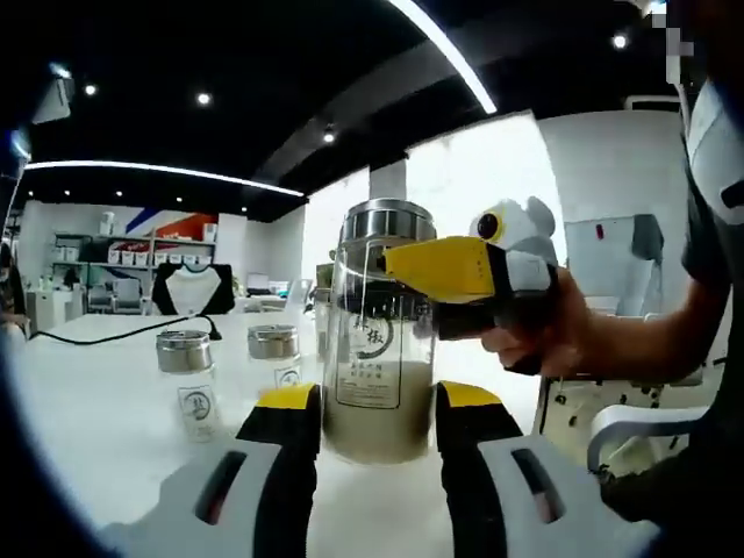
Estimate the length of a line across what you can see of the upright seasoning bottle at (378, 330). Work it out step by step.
Actual span ≈ 5.2 cm
Opposite edges: (326, 325), (439, 336)
Span in the image = √((439 - 326)² + (336 - 325)²) = 114 px
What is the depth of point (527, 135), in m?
1.915
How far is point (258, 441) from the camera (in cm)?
6.1
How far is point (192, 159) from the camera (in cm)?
280.0
